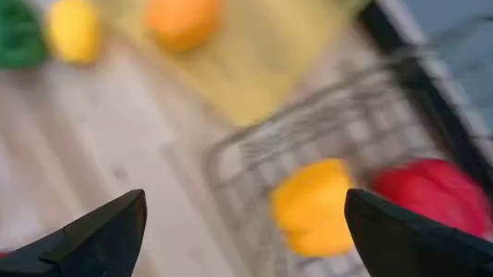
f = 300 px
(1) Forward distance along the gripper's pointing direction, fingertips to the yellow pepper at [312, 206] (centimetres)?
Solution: Approx. 12.3 centimetres
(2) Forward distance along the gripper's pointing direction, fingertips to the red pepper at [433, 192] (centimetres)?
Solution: Approx. 11.6 centimetres
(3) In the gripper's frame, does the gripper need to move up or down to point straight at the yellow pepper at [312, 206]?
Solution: Down
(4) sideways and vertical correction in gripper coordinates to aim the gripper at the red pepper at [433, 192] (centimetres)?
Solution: Right: 15.9 centimetres / down: 5.7 centimetres
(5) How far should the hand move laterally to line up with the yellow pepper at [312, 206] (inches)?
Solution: Right: 2.6 inches
